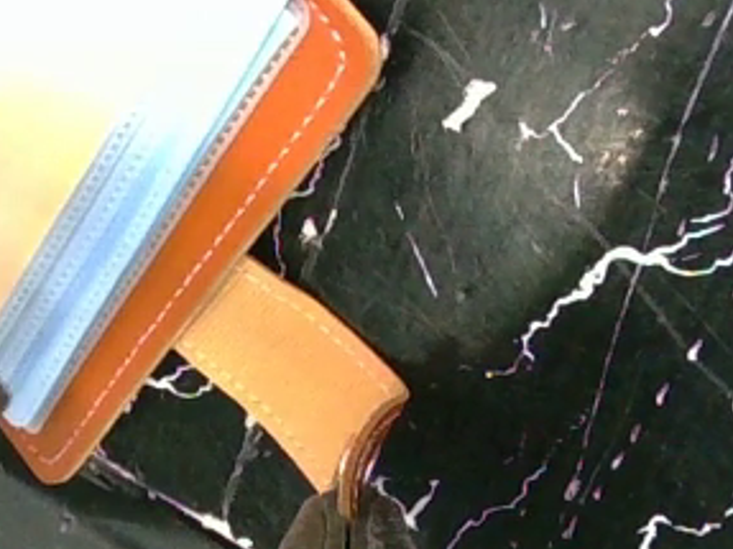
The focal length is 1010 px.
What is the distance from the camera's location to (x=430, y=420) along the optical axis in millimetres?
155

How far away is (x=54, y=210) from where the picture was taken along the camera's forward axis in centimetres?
15.1

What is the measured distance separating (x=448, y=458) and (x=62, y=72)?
0.081m

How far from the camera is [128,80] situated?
0.141 metres

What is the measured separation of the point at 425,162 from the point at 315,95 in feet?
0.061

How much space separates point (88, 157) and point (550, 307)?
0.069 m

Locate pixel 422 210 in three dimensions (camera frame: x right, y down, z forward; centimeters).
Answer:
(0.8, -0.9, 14.6)

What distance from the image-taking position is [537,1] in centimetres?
13.1

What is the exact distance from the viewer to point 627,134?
131 millimetres

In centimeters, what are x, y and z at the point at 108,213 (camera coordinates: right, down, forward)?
(-3.8, -0.9, 14.8)

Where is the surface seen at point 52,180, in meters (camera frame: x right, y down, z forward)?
(-0.046, -0.014, 0.150)

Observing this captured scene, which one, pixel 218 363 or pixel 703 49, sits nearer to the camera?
pixel 703 49

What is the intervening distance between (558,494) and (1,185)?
97 mm

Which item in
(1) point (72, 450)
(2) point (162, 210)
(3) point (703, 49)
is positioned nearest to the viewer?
(3) point (703, 49)

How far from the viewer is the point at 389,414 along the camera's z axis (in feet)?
0.508

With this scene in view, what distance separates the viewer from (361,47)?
136mm

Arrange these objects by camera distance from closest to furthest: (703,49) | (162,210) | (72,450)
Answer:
1. (703,49)
2. (162,210)
3. (72,450)

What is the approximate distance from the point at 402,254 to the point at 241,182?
1.02 inches

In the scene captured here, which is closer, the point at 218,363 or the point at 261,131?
the point at 261,131

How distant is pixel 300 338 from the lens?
15.5 cm

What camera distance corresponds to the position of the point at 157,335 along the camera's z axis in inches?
6.19

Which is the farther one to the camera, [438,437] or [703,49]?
[438,437]

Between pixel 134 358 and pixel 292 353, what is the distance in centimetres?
2.6
